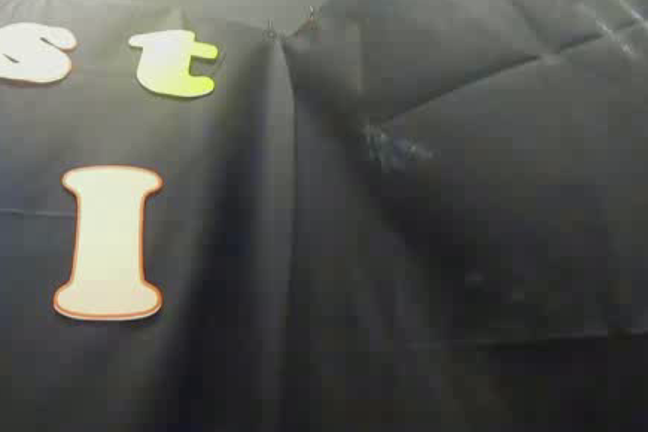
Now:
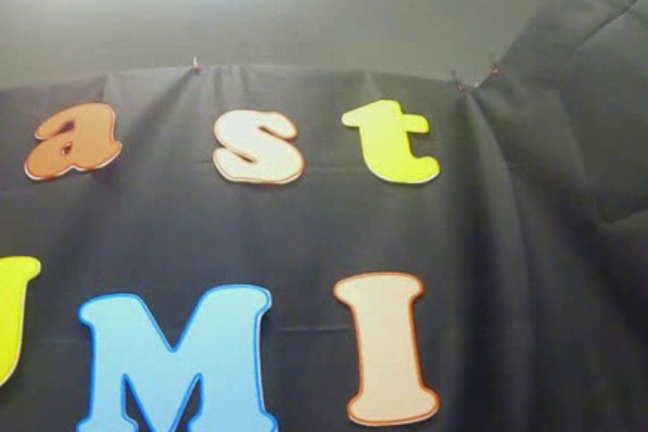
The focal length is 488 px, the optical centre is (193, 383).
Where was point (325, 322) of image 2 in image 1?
[45, 208]
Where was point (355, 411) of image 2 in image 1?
[61, 301]
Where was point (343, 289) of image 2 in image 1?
[72, 178]
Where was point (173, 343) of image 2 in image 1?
out of view
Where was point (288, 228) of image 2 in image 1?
[33, 121]
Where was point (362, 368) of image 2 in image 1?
[76, 256]
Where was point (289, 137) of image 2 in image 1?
[66, 48]
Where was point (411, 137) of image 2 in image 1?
[195, 60]
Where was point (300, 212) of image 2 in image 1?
[51, 109]
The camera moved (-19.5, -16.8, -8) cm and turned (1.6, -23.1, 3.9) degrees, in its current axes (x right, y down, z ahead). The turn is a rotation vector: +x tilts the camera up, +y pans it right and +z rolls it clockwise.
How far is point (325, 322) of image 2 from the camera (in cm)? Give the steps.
Match in image 1: (45, 208)
Lens distortion: too large to triangulate
Depth by eye ≈ 82.9 cm
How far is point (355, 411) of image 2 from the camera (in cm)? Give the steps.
Match in image 1: (61, 301)
Lens distortion: too large to triangulate
Depth by eye ≈ 80.4 cm
